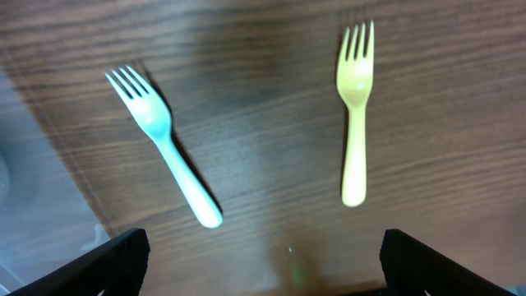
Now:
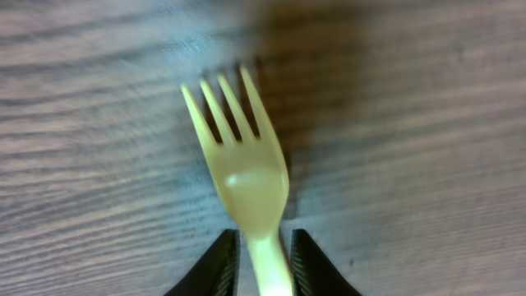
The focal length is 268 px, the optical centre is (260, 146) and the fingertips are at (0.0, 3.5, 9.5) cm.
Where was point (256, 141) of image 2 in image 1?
[363, 58]
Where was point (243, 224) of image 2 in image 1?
[352, 102]
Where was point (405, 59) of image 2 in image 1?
[432, 20]
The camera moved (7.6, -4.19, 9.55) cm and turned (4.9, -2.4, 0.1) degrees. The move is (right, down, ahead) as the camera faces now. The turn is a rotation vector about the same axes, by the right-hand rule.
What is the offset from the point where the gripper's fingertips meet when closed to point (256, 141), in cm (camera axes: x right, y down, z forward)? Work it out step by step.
Match in image 1: (363, 58)
Lens distortion: small
Without the rotation = (363, 58) rotated by (-4.9, 2.4, -0.1) degrees = (373, 81)
Shift in x = 373 - 256 = 117 px
Pixels from centre = 373 - 260 = 113 px
Depth = (focal length · move right - pixels from centre · move ahead) / shift = (268 · 7.6 - 113 · 9.55) / 117 = (2036.8 - 1079.15) / 117 = 957.65 / 117 = 8.2 cm
Right of the camera = (x - centre x) · depth / focal length = (256 - 260) · 8.2 / 268 = -0.1 cm
Down from the camera = (y - centre y) · depth / focal length = (141 - 146) · 8.2 / 268 = -0.2 cm
Offset = (right, down, depth) - fingertips = (-0.1, -0.2, 8.2) - (0.0, 3.5, 9.5) = (-0.1, -3.7, -1.3) cm
Between the fingers? no
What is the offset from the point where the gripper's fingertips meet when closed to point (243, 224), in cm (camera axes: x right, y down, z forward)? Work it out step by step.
Match in image 1: (352, 102)
Lens distortion: small
Without the rotation = (352, 102) rotated by (-4.9, 2.4, -0.1) degrees = (364, 125)
Shift in x = 364 - 243 = 121 px
Pixels from centre = 364 - 260 = 104 px
Depth = (focal length · move right - pixels from centre · move ahead) / shift = (268 · 7.6 - 104 · 9.55) / 121 = (2036.8 - 993.2) / 121 = 1043.6 / 121 = 8.6 cm
Right of the camera = (x - centre x) · depth / focal length = (243 - 260) · 8.6 / 268 = -0.5 cm
Down from the camera = (y - centre y) · depth / focal length = (224 - 146) · 8.6 / 268 = 2.5 cm
Offset = (right, down, depth) - fingertips = (-0.5, 2.5, 8.6) - (0.0, 3.5, 9.5) = (-0.5, -1.0, -0.9) cm
Between the fingers? maybe
